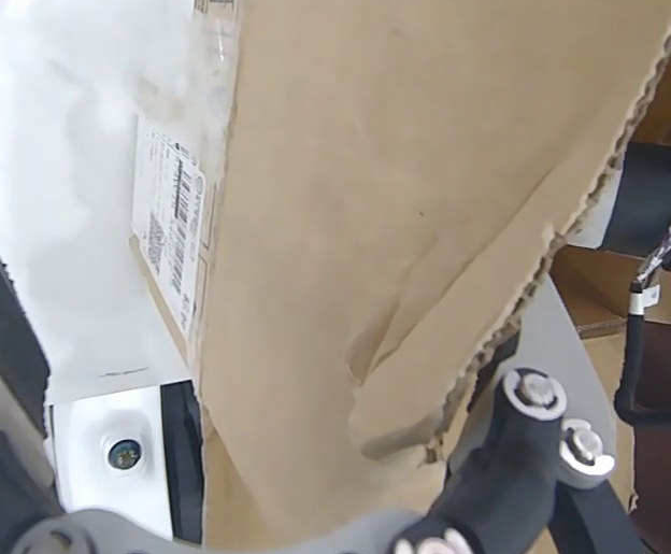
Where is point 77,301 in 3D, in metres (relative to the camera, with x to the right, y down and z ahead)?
(-0.174, 0.018, 0.330)

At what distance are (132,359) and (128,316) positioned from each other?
38 mm

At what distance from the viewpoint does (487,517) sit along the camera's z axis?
0.077 m

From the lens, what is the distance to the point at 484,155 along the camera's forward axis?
0.085m

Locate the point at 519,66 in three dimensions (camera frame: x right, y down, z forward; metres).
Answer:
(0.027, -0.031, 0.078)

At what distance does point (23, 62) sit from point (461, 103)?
0.887ft

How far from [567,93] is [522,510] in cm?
5.8

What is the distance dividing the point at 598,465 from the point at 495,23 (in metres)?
0.072

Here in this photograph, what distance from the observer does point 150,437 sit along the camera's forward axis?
2.396 feet

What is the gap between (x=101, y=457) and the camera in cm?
69.8

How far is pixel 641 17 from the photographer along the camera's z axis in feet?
0.215

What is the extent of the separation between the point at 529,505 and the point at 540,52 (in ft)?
0.211

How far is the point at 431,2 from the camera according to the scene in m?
0.088

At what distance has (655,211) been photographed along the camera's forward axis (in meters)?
0.252

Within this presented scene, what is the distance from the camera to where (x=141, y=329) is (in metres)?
0.365

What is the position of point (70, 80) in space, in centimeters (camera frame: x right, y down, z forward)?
(-15.3, -11.4, 26.8)

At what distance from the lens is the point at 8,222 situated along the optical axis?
0.284 m

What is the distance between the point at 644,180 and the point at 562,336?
0.182 metres
